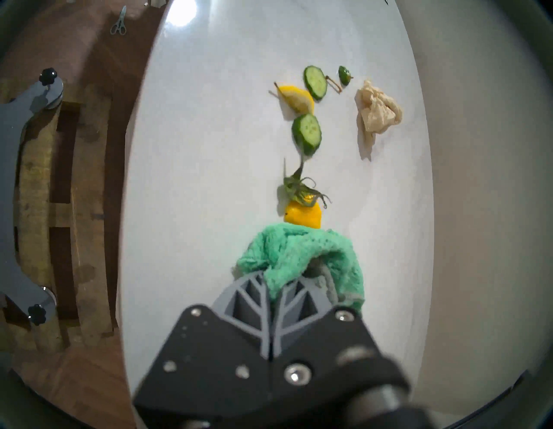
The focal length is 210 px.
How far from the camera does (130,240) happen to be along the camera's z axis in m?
0.076

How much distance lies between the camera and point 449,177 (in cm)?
76.2

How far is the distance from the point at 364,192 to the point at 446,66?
102.3cm

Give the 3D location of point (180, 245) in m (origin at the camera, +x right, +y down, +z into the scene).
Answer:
(-0.040, 0.015, 0.090)

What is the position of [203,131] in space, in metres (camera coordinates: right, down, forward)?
(-0.034, -0.039, 0.098)

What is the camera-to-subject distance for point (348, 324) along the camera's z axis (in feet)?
0.204

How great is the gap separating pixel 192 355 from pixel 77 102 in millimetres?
933

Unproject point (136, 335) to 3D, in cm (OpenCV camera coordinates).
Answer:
(-5.4, 4.9, 7.4)

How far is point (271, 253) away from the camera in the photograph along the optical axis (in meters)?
0.108

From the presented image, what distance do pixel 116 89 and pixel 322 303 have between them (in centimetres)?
99.4

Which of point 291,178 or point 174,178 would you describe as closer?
point 174,178

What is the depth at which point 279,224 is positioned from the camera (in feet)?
0.382

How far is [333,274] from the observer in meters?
0.113

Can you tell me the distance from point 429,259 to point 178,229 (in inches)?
27.73

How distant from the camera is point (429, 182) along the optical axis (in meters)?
0.607

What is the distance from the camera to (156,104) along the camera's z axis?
8.3cm

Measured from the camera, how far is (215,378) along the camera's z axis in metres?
0.046

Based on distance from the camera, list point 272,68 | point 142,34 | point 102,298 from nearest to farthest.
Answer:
point 272,68 → point 102,298 → point 142,34

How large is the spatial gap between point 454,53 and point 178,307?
125.9cm

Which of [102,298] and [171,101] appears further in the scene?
[102,298]

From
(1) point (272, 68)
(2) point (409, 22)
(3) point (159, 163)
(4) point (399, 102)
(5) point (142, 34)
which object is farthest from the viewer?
(2) point (409, 22)

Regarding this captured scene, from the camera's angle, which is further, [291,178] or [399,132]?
[399,132]

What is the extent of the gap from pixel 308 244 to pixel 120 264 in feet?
0.258
